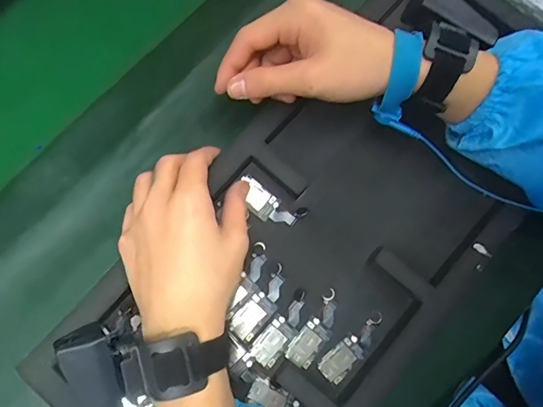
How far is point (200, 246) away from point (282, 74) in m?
0.129

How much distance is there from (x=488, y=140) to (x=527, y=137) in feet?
0.080

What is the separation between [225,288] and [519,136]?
0.233m

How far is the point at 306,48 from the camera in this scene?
30.2 centimetres

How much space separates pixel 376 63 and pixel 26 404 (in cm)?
36.9

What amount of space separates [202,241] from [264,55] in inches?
5.97

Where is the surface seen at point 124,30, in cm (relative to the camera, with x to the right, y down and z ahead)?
(-13.6, -16.0, 41.0)

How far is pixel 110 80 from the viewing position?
398mm

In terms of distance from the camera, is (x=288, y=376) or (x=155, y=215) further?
(x=288, y=376)

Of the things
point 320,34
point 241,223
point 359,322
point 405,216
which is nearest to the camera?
point 320,34

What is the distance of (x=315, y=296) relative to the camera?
1.193 ft

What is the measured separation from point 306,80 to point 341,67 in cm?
2.6

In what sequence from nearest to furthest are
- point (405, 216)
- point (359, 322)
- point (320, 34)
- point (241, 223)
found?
point (320, 34) → point (241, 223) → point (359, 322) → point (405, 216)

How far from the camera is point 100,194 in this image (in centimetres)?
36.6

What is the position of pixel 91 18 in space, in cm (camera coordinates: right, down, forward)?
(-16.7, -17.1, 41.1)

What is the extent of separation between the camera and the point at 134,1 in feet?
1.355

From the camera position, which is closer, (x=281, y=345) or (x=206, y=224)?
(x=206, y=224)

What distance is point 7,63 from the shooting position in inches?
15.25

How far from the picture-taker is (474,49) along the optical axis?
294mm

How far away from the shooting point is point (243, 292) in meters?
0.360

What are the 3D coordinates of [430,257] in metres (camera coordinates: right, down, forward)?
(0.147, 0.050, 0.408)

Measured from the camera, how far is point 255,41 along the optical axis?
311 mm

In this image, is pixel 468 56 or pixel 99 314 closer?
pixel 468 56
